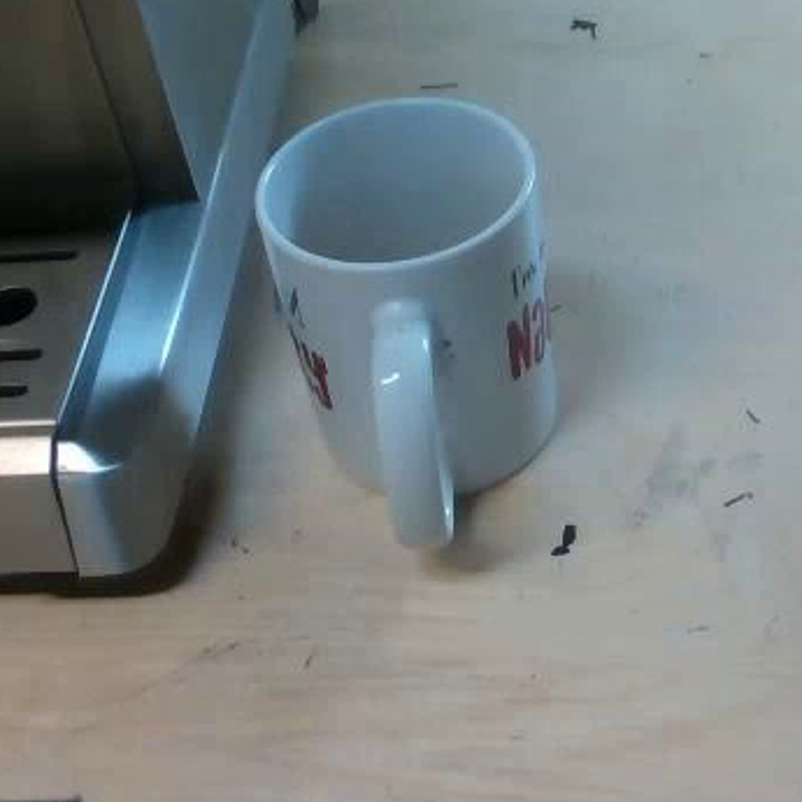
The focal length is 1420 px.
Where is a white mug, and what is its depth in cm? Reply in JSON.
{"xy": [407, 294], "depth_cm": 39.0}
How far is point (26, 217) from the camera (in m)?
0.477
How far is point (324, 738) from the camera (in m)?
0.402
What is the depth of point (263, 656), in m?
0.423
